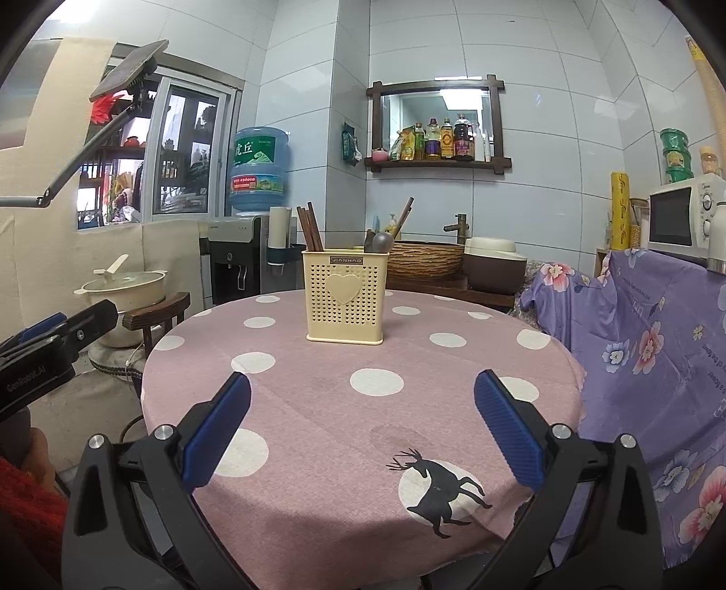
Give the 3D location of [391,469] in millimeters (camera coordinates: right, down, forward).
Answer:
(26, 151, 204)

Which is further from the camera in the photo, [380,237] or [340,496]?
[380,237]

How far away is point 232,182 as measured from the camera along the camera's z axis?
1086mm

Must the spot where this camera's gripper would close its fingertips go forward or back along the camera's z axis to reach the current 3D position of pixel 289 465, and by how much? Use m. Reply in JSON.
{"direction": "forward", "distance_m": 0.074}

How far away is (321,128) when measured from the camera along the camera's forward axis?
1.120m

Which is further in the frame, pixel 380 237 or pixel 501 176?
pixel 501 176

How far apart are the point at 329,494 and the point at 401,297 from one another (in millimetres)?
668

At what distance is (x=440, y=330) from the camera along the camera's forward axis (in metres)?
0.545

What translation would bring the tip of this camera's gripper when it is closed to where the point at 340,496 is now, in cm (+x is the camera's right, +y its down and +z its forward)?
(-1.7, 12.0, 4.4)

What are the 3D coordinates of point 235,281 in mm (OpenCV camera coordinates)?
(-566, -54, 1162)

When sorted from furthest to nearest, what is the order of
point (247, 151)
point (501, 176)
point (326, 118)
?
point (501, 176) → point (326, 118) → point (247, 151)

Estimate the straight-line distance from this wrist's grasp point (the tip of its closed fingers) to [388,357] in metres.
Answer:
0.309

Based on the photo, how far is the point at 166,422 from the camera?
8.86 inches

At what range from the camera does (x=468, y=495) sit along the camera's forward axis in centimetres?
16.8

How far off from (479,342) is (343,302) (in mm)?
262

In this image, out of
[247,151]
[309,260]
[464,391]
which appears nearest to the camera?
[464,391]

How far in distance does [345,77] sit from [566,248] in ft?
4.717

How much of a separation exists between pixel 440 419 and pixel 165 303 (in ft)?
2.289

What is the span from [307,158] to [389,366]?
1.113m

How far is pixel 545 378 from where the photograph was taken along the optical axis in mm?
338

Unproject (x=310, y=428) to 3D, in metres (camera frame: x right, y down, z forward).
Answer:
(-0.052, 0.137, 0.257)

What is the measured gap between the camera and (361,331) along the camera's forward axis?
47.5cm

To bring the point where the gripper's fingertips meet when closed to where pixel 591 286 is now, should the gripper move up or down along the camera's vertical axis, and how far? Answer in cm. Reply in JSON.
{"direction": "up", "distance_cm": 6.2}

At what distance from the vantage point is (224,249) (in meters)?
1.115

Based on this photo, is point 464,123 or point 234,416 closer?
point 234,416

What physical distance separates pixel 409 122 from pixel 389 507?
1630mm

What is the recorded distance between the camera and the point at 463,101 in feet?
3.835
